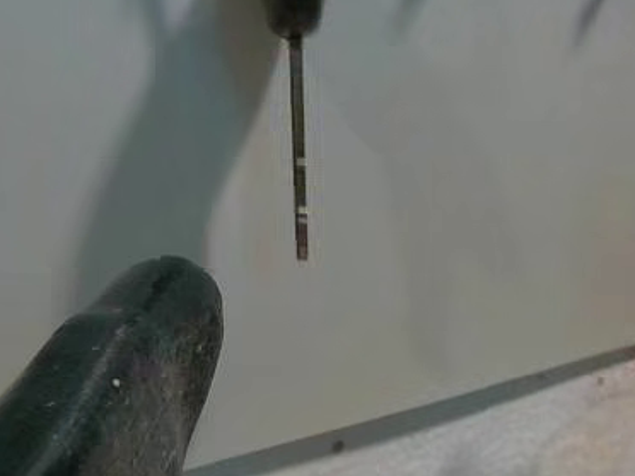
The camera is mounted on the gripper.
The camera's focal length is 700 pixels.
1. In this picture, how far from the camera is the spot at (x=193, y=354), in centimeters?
about 9.1 centimeters
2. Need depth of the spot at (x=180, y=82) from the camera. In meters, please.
about 0.153 meters
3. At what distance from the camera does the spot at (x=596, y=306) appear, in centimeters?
about 24.7 centimeters
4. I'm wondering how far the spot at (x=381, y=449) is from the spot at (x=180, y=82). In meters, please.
about 0.131 meters
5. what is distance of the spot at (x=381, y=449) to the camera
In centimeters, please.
about 21.9 centimeters
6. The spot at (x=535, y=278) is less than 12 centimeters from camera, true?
no
